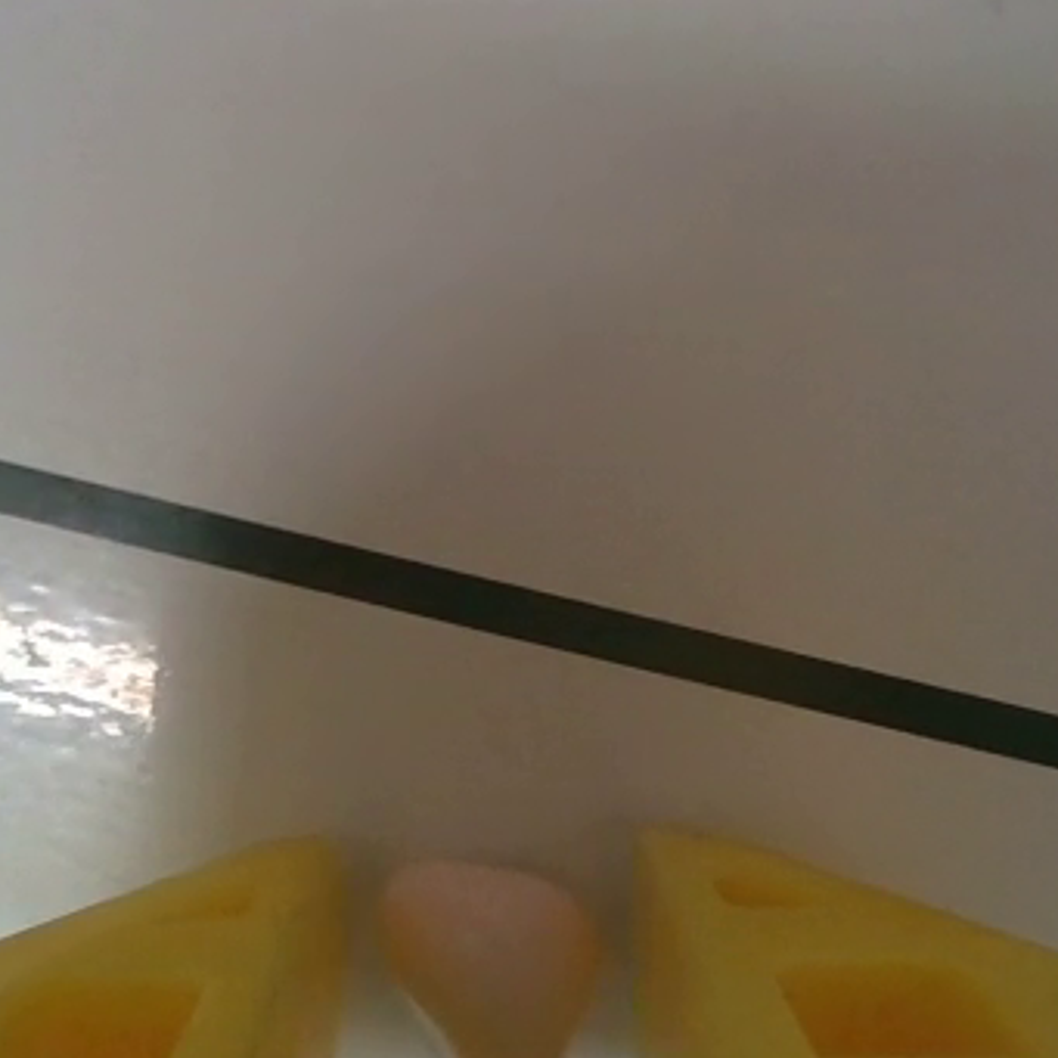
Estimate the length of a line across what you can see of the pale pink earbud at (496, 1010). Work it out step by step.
Real size: about 1.3 cm
Endpoints: (428, 1026), (594, 989)
Apparent size = sqrt((594 - 428)^2 + (1026 - 989)^2) = 170 px
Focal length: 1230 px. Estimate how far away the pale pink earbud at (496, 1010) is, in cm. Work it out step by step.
Depth = focal length * real size / apparent size = 1230 * 1.3 / 170 = 9.4 cm
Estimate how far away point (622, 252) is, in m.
0.083
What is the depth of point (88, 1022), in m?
0.072
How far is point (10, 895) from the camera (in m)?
0.097
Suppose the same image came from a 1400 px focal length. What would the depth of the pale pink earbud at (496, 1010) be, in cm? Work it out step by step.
Depth = focal length * real size / apparent size = 1400 * 1.3 / 170 = 10.7 cm
